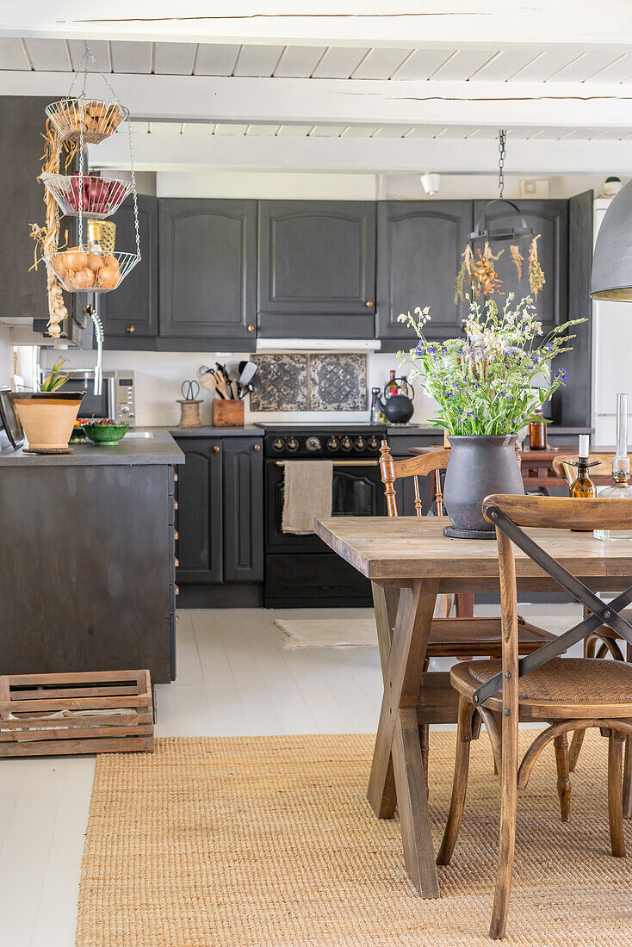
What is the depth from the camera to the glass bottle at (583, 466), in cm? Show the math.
Opposite edges: (587, 434), (582, 498)
Real span parallel to the image plane ~ 16.6 cm
Span in pixels = sqrt((587 - 582)**2 + (498 - 434)**2) = 64 px
Focal length ~ 960 px
Distance from the camera = focal length * real span / span in pixels = 960 * 16.6 / 64 = 249.0 cm
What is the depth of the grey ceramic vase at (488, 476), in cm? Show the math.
Opposite edges: (484, 435), (483, 539)
Real span parallel to the image plane ~ 26.3 cm
Span in pixels = sqrt((484 - 483)**2 + (539 - 435)**2) = 104 px
Distance from the camera = focal length * real span / span in pixels = 960 * 26.3 / 104 = 242.8 cm
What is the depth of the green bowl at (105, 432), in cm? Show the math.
Opposite edges: (82, 427), (128, 428)
Real span parallel to the image plane ~ 21.3 cm
Span in pixels = sqrt((128 - 82)**2 + (428 - 427)**2) = 46 px
Distance from the camera = focal length * real span / span in pixels = 960 * 21.3 / 46 = 444.5 cm
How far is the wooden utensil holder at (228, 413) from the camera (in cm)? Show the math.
Opposite edges: (212, 413), (244, 413)
Real span parallel to the image plane ~ 19.7 cm
Span in pixels = 244 - 212 = 32 px
Distance from the camera = focal length * real span / span in pixels = 960 * 19.7 / 32 = 591.0 cm
